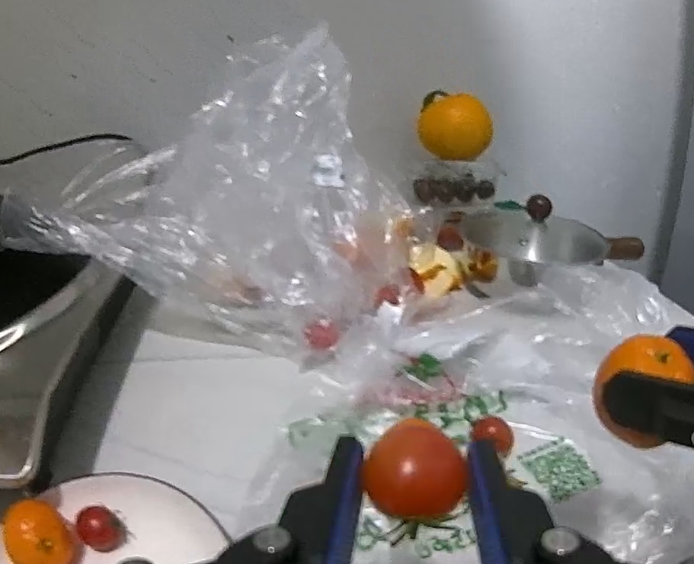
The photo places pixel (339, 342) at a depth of 39.0 centimetres.
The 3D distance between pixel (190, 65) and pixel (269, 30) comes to 11.5 centimetres.
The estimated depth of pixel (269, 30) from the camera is 57.1 centimetres.
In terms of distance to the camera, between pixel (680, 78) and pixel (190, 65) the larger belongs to pixel (680, 78).
